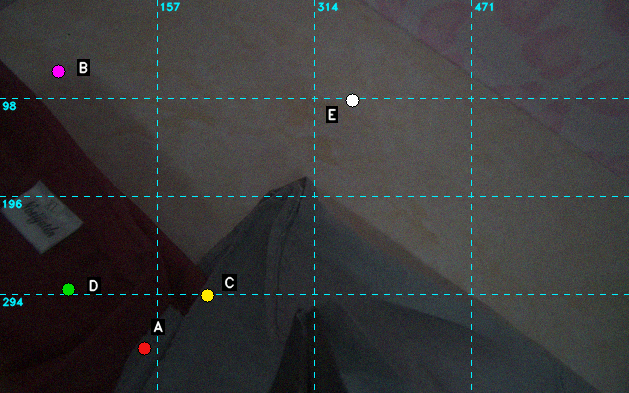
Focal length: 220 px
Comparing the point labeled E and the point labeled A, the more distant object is the point labeled E.
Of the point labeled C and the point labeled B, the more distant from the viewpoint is the point labeled B.
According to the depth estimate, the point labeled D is 11.7 cm from the camera.
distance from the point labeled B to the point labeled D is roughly 15.6 cm
